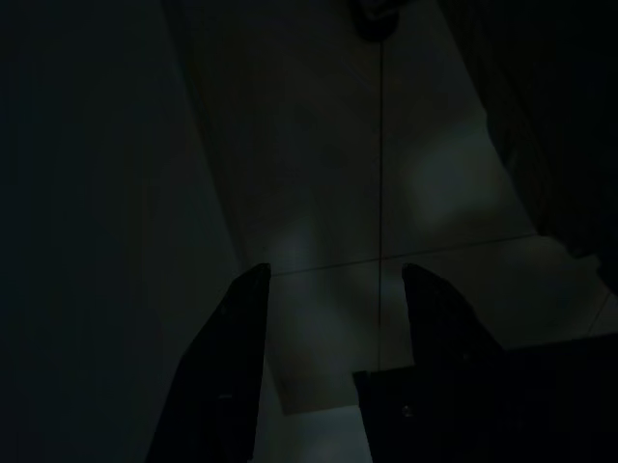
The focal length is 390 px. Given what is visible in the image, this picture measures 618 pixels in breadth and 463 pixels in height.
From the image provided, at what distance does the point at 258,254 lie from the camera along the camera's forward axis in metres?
0.680

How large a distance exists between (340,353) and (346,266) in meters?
0.246

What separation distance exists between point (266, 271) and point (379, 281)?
0.671m

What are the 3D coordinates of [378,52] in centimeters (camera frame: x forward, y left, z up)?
(51.4, -9.2, 24.0)

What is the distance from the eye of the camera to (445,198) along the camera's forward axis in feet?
2.115

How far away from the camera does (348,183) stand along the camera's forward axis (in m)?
0.617

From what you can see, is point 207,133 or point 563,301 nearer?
point 207,133

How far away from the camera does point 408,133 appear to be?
22.72 inches

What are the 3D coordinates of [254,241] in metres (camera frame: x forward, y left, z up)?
(0.663, 0.094, -0.017)

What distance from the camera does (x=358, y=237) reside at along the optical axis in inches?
26.98

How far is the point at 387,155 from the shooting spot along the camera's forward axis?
59.5 cm

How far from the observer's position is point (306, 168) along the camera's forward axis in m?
0.596

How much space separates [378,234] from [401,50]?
300mm

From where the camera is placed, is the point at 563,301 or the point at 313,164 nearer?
the point at 313,164

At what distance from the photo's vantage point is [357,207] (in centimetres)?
64.5

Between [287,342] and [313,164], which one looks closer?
[313,164]

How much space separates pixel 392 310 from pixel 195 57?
587mm

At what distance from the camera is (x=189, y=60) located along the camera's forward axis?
19.49 inches

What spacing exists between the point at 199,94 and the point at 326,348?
0.578 m

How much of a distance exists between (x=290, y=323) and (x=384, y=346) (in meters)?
0.229

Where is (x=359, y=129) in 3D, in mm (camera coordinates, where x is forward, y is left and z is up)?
(570, -74, 151)
